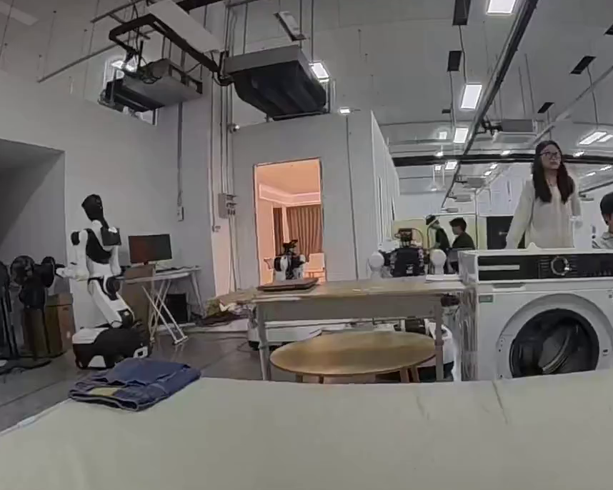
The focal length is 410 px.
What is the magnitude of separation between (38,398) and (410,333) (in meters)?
2.812

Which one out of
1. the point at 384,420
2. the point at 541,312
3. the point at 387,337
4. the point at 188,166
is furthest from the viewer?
the point at 188,166

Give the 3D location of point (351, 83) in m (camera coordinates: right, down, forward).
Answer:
(0.884, -3.689, 8.839)

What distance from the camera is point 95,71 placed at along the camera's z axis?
5.558m

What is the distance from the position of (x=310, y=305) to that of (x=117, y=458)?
3.259 feet

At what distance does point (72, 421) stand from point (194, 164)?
5830mm

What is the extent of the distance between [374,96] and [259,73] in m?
4.314

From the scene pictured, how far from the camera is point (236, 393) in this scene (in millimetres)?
891

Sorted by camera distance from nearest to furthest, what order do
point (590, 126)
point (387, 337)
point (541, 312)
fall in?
point (541, 312) < point (387, 337) < point (590, 126)

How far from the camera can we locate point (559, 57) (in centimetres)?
729.4

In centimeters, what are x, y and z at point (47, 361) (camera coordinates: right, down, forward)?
(-279.1, 108.0, 370.1)

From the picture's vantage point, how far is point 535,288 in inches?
46.91

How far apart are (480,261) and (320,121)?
220.37 inches

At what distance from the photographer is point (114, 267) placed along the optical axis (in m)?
3.645

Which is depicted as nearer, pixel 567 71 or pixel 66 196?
pixel 66 196

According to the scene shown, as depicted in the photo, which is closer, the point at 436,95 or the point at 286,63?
the point at 286,63

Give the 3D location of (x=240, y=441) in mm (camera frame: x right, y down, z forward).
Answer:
(-122, 322, 627)

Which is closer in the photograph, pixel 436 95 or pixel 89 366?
pixel 89 366

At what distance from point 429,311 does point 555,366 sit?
0.519 m

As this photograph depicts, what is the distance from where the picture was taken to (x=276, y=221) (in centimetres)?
705.5

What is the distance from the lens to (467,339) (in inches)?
54.84

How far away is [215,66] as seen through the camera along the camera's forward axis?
5.663 metres

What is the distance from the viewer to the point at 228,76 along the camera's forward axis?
534.1 centimetres
